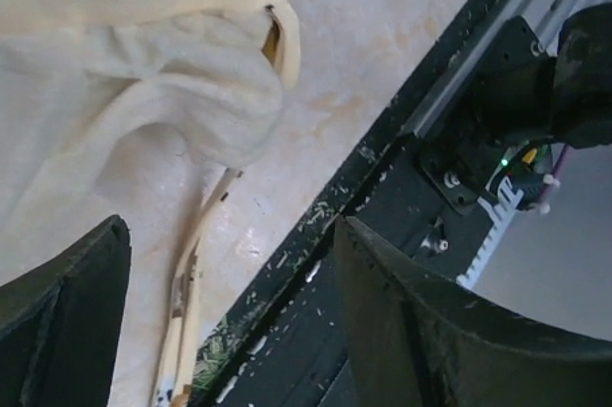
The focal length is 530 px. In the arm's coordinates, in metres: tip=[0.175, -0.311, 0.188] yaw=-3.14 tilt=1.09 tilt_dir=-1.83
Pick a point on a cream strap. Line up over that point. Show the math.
Cream strap: pixel (176, 363)
Going straight down, the gripper lands at: (106, 239)
Gap right in the image ≈ 0.046 m
Gap up in the image ≈ -0.074 m
Image right, in the arm's axes = (cos(yaw), sin(yaw)) = (cos(-3.14), sin(-3.14)) = (-1.000, -0.002)
Image up, in the arm's axes = (-sin(yaw), cos(yaw)) = (0.002, -1.000)
Move = gap right · image right + gap up · image up = 0.046 · (-1.000, -0.002) + (-0.074) · (0.002, -1.000) = (-0.046, 0.074) m
Goal = tip + move = (0.175, -0.311) + (-0.046, 0.074) = (0.129, -0.237) m
Length of the move = √((-0.046)² + 0.074²) = 0.087 m
Lined up already (within 0.02 m)? 0.087 ≥ 0.02, so no
